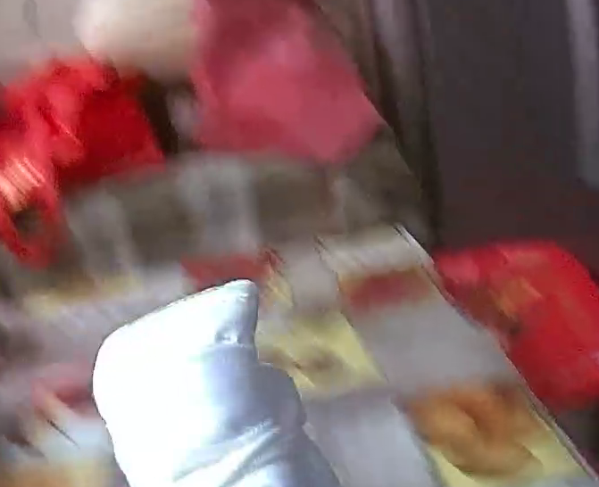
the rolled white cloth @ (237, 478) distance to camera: 3.9 inches
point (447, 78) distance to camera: 30.4 inches
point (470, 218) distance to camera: 32.6 inches
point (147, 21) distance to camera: 32.1 inches
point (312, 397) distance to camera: 16.5 inches
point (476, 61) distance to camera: 30.3 inches
